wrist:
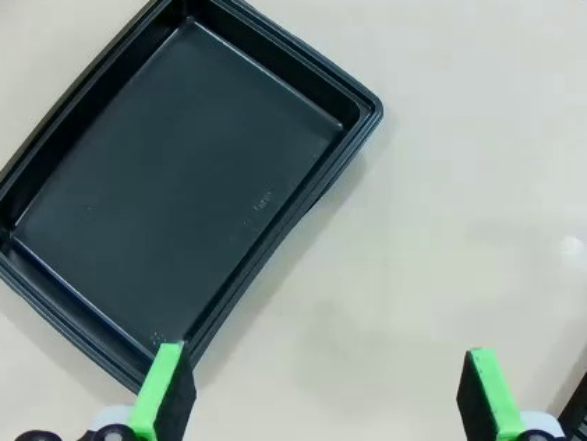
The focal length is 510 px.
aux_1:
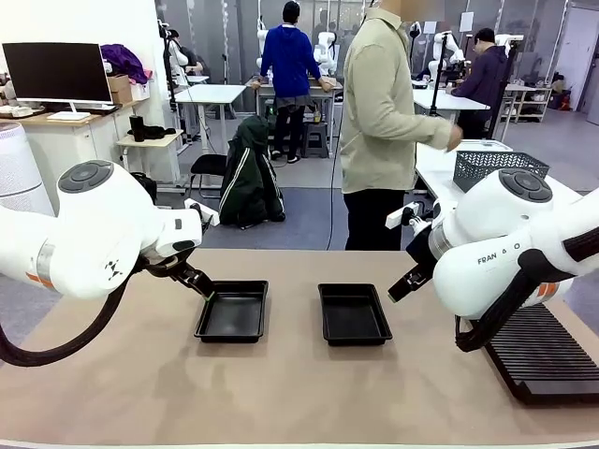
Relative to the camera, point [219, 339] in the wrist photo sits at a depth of 26 centimetres.
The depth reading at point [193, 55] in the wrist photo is 27 centimetres.
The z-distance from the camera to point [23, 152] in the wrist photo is 23 centimetres.
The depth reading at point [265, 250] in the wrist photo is 24 centimetres.
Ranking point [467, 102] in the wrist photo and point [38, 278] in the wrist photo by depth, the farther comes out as point [467, 102] in the wrist photo.
